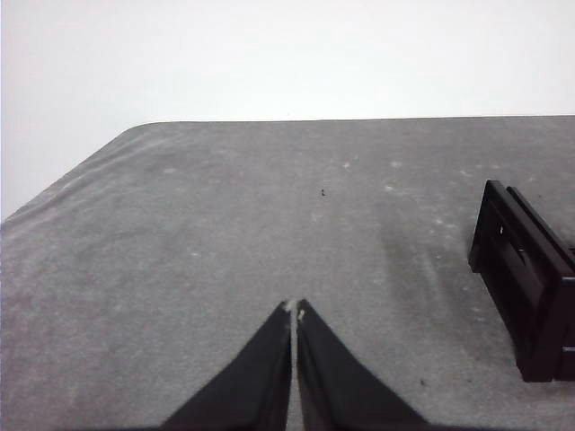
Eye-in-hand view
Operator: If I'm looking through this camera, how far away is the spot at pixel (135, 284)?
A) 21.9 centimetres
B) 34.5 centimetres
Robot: B
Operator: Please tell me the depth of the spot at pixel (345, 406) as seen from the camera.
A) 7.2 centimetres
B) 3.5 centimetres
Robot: A
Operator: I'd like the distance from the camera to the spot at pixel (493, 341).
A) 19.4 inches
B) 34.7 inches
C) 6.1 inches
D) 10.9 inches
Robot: D
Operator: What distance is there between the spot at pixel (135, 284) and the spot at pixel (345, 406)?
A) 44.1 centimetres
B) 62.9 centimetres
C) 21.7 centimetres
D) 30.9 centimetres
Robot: D
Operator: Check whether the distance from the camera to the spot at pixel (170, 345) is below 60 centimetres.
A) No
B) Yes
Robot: B
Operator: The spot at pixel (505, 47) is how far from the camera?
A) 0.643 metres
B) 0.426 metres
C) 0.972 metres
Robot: A
